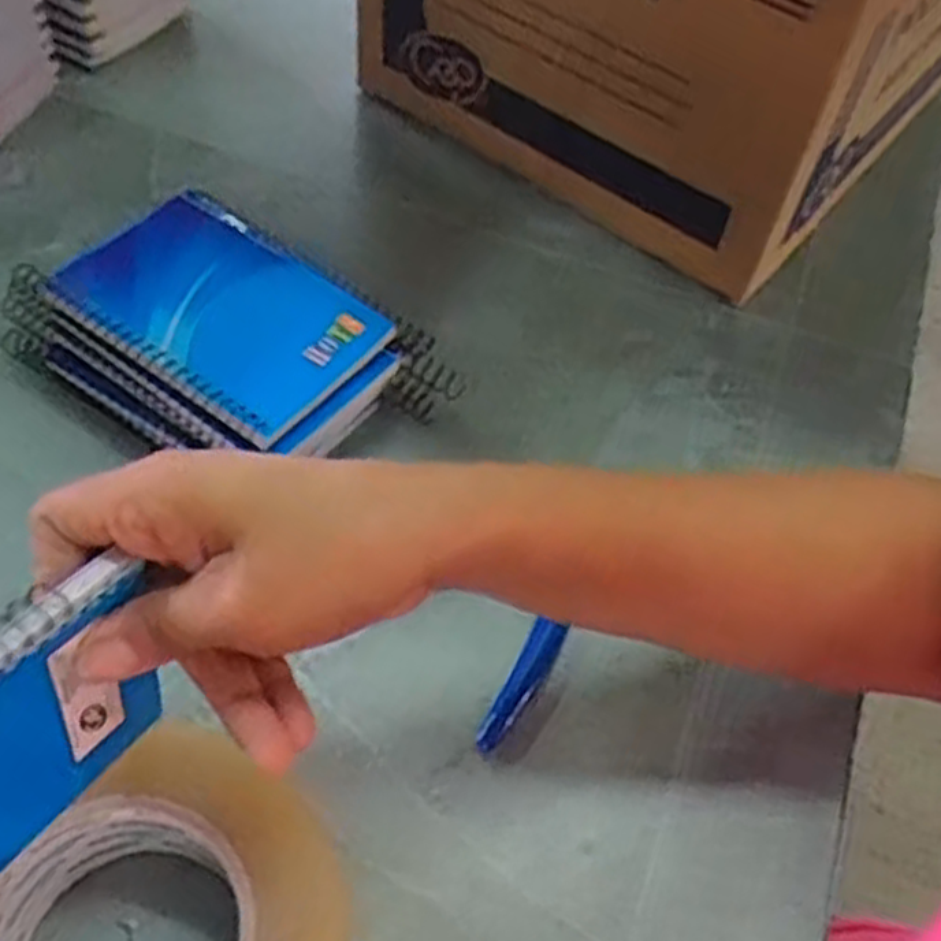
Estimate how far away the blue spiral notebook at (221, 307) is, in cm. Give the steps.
Opposite edges: (66, 262), (286, 449)
True size ≈ 12.5 cm
Apparent size = √((286 - 66)² + (449 - 262)²) = 289 px
Focal length ≈ 1000 px
Depth = focal length · true size / apparent size = 1000 · 12.5 / 289 = 43.3 cm
